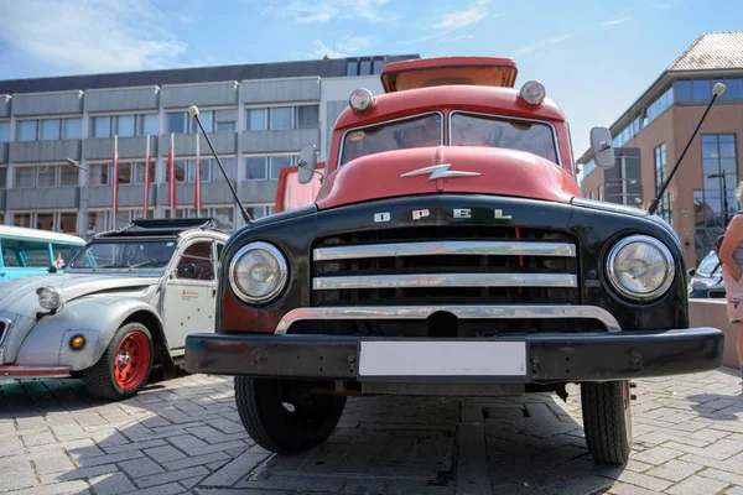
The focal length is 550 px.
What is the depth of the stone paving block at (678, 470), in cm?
294.9
